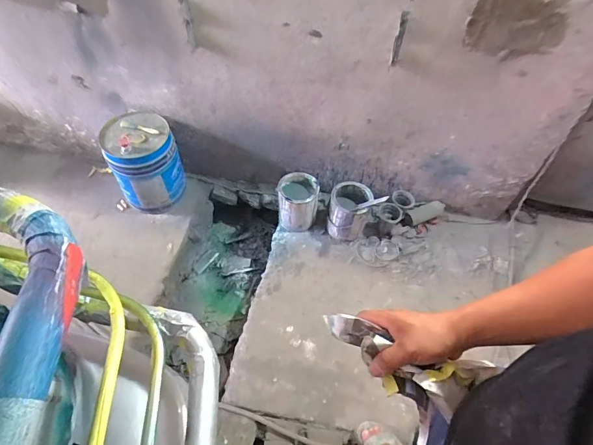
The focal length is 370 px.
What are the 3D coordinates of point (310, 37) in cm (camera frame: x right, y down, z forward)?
(4.3, -57.3, 114.6)

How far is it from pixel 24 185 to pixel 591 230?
103.09 inches

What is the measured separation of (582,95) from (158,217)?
1.699 metres

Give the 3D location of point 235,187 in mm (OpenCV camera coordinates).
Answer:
(-310, -181, 1890)

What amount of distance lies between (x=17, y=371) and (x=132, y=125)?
1455 millimetres

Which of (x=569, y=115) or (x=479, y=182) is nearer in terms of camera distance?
(x=569, y=115)

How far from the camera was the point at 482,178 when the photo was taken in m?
1.602

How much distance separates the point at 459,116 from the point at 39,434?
1.477 metres

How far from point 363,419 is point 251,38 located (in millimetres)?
1320

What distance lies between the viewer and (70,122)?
1765mm

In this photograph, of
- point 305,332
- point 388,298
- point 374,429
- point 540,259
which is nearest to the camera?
point 374,429

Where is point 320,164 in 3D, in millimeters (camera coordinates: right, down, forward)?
(114, -269, 1730)

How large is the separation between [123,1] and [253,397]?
1353 mm

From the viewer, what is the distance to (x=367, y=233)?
67.84 inches

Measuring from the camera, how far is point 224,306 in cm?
169.9

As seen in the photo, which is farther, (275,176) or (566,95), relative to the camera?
(275,176)

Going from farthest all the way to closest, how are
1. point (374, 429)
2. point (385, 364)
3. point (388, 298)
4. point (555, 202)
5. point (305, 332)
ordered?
point (555, 202)
point (388, 298)
point (305, 332)
point (374, 429)
point (385, 364)

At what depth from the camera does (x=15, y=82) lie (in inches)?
63.70

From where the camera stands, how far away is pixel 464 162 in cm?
156.0

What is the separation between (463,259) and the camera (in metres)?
1.676

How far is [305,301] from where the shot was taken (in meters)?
1.460

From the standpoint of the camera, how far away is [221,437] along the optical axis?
3.894ft
